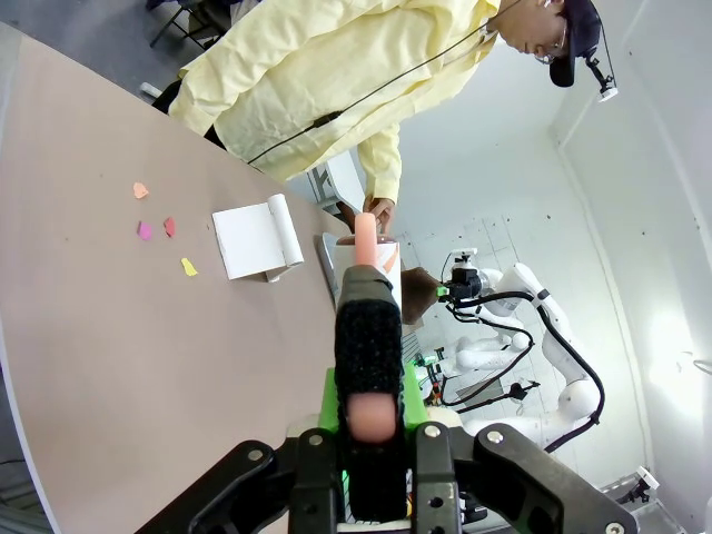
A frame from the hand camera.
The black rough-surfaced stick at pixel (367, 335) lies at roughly 10.4cm from the camera.
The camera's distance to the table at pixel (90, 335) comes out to 28.8cm.
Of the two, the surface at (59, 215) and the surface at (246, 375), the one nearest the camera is the surface at (59, 215).
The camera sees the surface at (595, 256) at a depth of 354.6cm.
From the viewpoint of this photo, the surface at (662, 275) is 238.1cm away.
